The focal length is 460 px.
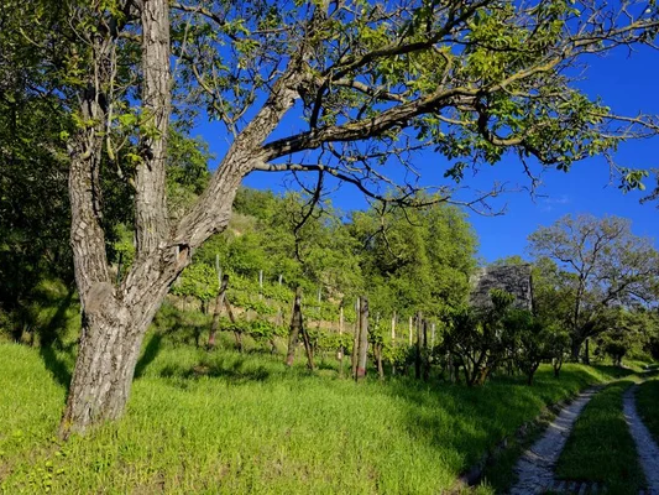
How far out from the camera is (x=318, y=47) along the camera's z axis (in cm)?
615

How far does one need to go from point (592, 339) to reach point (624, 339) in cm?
833

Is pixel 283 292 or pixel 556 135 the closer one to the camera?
pixel 556 135

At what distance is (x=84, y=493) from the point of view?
4.01m

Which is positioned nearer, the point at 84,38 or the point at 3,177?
the point at 84,38

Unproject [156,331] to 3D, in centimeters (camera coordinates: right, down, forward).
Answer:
(-498, 241, 1332)

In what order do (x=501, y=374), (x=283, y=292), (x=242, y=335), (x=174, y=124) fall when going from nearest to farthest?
(x=174, y=124)
(x=242, y=335)
(x=283, y=292)
(x=501, y=374)

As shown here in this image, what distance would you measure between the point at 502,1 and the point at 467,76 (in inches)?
49.2

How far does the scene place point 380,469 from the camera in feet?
16.8

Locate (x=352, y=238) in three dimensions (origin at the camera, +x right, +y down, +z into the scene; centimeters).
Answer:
(206, -81, 4003)

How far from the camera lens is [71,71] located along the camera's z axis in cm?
498

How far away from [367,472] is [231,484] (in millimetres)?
1580

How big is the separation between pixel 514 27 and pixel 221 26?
417 centimetres

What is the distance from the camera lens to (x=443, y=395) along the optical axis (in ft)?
31.2

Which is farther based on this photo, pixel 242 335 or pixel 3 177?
pixel 242 335

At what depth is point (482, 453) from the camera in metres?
6.94

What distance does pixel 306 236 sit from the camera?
33.5m

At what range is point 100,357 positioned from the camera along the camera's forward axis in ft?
16.2

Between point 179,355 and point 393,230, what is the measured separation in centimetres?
3196

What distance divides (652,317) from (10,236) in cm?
4733

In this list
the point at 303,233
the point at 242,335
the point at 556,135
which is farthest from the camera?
the point at 303,233

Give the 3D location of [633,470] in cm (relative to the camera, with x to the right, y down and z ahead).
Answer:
(484, 355, 722)

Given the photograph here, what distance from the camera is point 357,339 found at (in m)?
11.3
